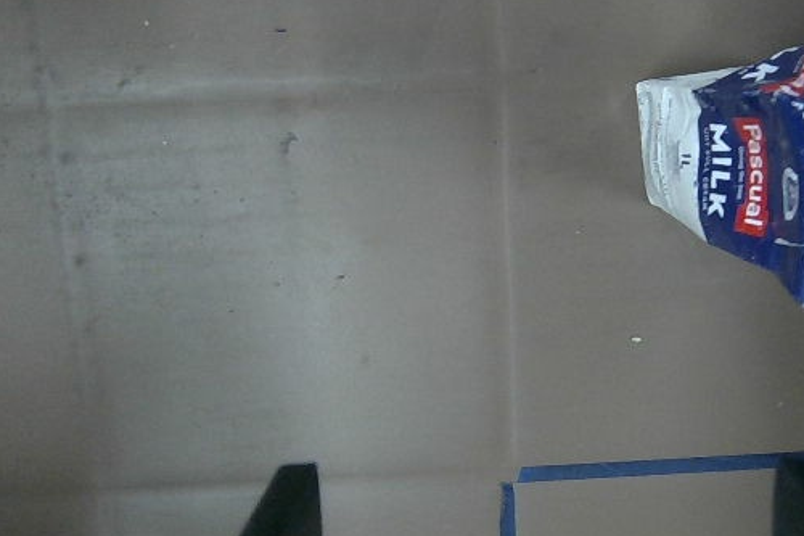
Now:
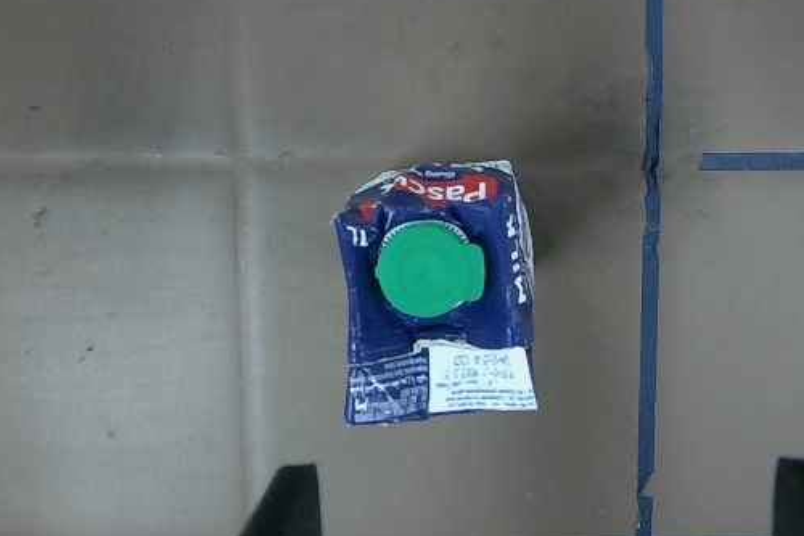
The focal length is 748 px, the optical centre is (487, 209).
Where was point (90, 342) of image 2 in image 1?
[343, 269]
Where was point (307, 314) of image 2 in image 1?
[561, 231]
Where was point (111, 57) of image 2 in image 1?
out of view
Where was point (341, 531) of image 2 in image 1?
[596, 447]
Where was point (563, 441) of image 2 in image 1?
out of view
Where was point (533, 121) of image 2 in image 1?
[791, 22]
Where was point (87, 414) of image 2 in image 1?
[341, 342]
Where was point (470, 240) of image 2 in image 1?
out of view
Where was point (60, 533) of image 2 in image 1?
[315, 462]
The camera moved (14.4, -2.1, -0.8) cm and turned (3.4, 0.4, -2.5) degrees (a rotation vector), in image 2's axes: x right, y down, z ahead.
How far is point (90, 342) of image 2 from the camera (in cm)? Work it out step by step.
In image 1: (343, 269)
Lens distortion: small
With the camera's turn undone = (343, 269) rotated by (-3.4, -0.4, 2.5) degrees = (333, 308)
Shift in x = 333 - 90 = 243 px
Pixels from centre = 333 - 487 = -154 px
Depth = (focal length · move right - pixels from centre · move ahead) / shift = (748 · 14.4 - (-154) · (-0.8)) / 243 = (10771.2 - 123.2) / 243 = 10648 / 243 = 43.8 cm
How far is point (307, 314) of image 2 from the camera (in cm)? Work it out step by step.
In image 1: (561, 231)
Lens distortion: small
With the camera's turn undone = (561, 231) rotated by (-3.4, -0.4, 2.5) degrees = (554, 279)
Shift in x = 554 - 307 = 247 px
Pixels from centre = 554 - 487 = 67 px
Depth = (focal length · move right - pixels from centre · move ahead) / shift = (748 · 14.4 - 67 · (-0.8)) / 247 = (10771.2 - (-53.6)) / 247 = 10824.8 / 247 = 43.8 cm
